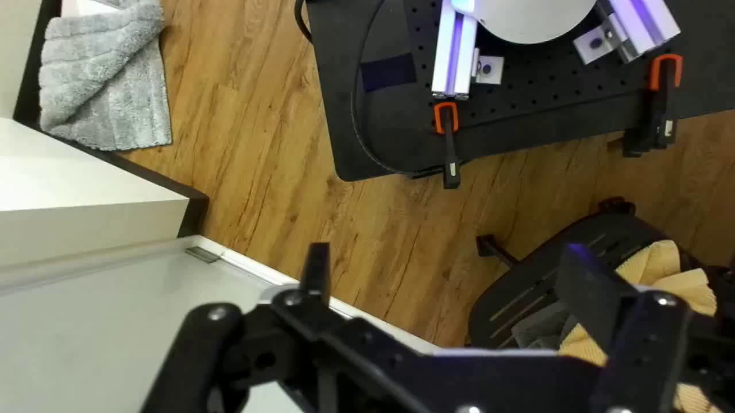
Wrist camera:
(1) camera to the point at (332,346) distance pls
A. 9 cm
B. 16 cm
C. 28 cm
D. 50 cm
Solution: A
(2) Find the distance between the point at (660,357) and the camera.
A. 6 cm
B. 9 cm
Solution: B
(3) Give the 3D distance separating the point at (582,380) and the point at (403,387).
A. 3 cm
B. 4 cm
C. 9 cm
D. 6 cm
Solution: B
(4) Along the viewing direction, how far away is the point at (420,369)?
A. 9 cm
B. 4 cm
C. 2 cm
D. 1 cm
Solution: A
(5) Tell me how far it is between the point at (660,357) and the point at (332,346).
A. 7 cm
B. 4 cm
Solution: A
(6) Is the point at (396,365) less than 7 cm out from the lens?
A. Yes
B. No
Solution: B
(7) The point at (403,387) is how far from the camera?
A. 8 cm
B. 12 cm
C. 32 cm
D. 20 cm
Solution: A
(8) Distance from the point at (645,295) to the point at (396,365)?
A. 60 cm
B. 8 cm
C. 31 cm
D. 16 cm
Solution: B
